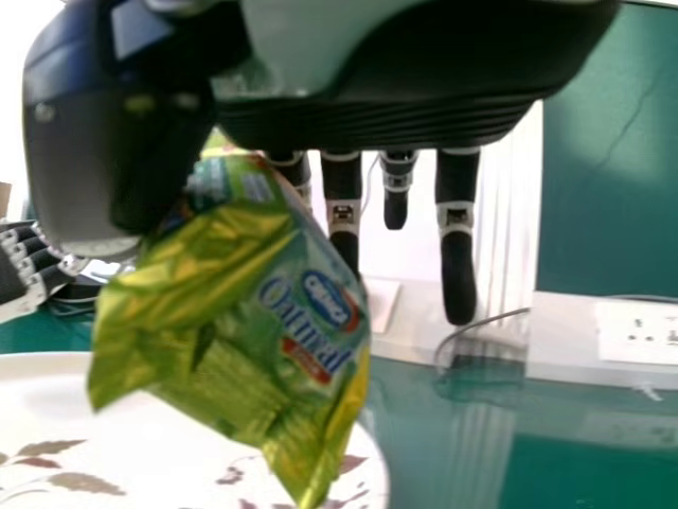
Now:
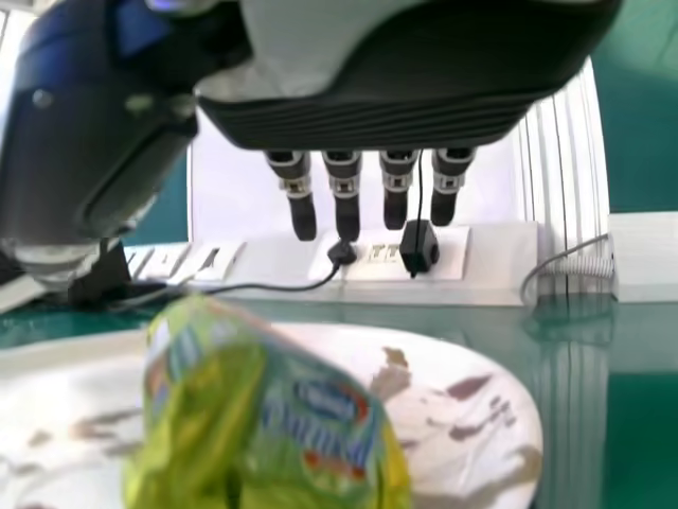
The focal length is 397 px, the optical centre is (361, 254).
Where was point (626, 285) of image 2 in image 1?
[535, 362]
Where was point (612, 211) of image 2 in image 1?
[537, 288]
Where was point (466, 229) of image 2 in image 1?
[397, 285]
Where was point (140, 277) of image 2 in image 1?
[85, 274]
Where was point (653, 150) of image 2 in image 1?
[586, 235]
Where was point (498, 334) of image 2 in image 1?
[402, 399]
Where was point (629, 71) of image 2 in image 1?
[579, 157]
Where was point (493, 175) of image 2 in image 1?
[431, 236]
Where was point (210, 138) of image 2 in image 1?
hidden
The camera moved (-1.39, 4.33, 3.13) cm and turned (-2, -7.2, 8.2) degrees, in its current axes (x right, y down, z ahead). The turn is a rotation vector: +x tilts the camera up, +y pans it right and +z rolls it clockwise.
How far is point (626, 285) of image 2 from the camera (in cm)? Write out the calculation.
In image 1: (535, 362)
Lens distortion: too large to triangulate
Estimated depth ≈ 37.0 cm
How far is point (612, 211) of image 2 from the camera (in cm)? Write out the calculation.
In image 1: (537, 288)
Lens distortion: too large to triangulate
Estimated depth ≈ 45.3 cm
